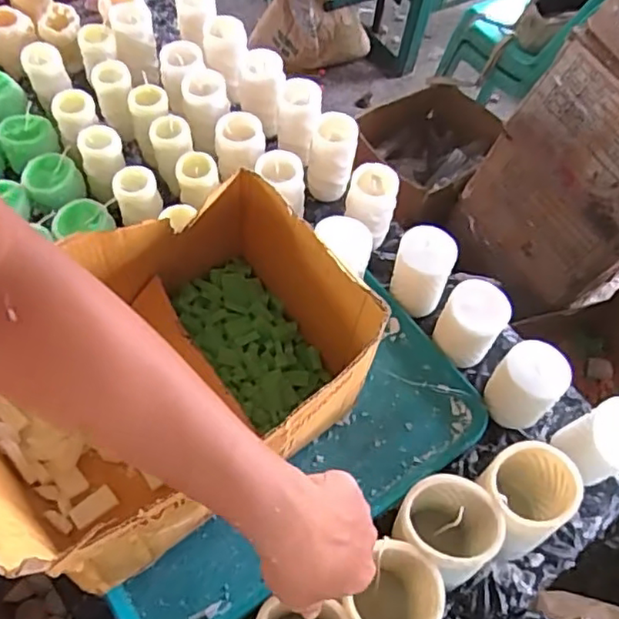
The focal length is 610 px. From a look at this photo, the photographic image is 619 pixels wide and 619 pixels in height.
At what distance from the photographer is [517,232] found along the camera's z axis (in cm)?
134.5

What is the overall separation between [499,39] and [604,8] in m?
0.476

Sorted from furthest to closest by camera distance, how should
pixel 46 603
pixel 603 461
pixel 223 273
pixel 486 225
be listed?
pixel 486 225 > pixel 46 603 > pixel 223 273 > pixel 603 461

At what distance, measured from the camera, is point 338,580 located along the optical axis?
41.3 centimetres

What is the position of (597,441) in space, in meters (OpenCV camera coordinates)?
(0.294, 0.135, 0.622)

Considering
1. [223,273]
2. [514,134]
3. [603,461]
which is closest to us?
[603,461]

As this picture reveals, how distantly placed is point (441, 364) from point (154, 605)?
1.312ft

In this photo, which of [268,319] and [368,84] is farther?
[368,84]

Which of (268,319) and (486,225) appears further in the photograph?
(486,225)

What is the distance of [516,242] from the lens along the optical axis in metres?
1.356

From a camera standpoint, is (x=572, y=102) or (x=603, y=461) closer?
(x=603, y=461)

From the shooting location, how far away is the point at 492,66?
1.496 metres

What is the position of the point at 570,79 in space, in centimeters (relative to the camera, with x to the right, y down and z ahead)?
(47.6, -42.0, 111.4)

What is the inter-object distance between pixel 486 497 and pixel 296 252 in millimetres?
293

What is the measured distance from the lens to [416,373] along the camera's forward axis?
0.726 meters

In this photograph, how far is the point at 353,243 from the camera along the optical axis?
722 mm

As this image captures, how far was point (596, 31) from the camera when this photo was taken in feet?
3.627

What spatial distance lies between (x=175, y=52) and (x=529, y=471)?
0.681 m

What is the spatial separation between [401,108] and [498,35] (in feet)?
0.946

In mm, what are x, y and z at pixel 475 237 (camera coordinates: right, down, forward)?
(387, -168, 1421)

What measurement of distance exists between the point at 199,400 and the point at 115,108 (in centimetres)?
59.7

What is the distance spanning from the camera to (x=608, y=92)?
3.517 ft

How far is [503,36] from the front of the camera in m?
1.523
